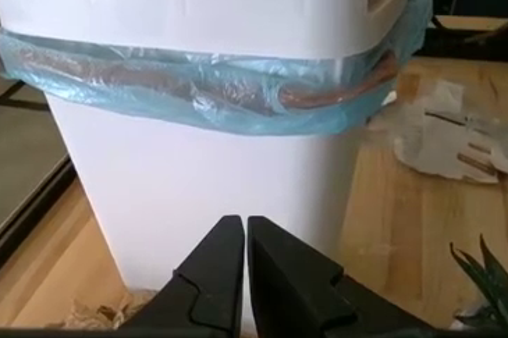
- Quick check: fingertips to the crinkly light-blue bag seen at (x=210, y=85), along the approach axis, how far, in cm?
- 10.7 cm
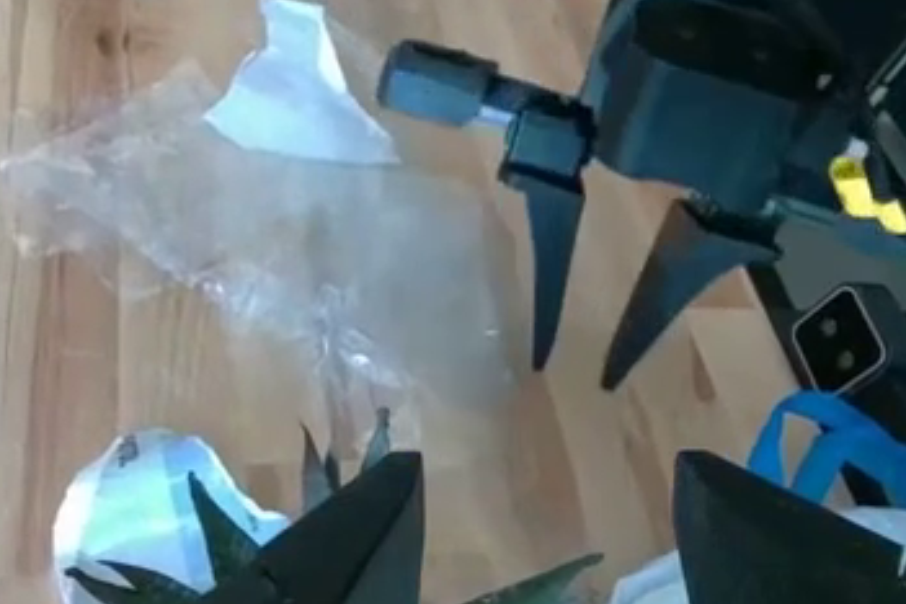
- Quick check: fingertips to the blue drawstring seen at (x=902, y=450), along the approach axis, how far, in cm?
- 22.7 cm
